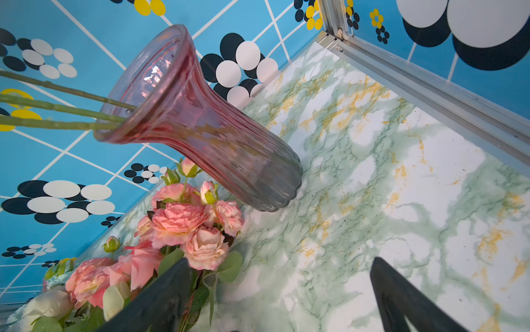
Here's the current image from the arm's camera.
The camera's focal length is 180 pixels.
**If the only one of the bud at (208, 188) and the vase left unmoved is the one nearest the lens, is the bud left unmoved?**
no

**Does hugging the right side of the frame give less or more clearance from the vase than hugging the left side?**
more

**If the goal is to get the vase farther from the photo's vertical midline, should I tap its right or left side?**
right

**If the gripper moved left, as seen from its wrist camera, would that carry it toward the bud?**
yes

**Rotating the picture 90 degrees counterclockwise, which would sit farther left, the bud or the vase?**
the vase

